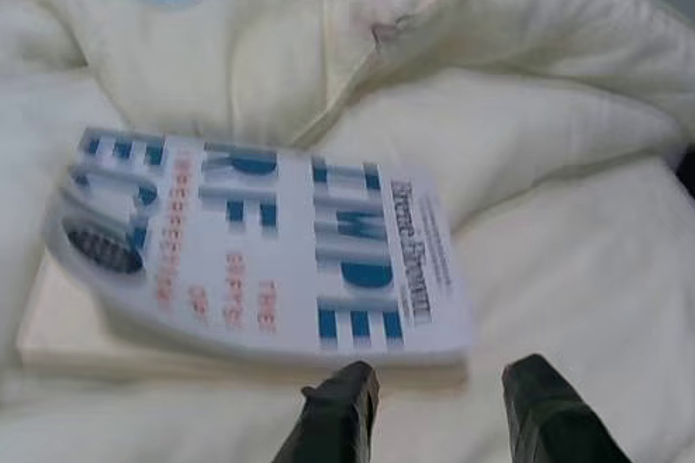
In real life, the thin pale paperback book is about 7.8 inches long.
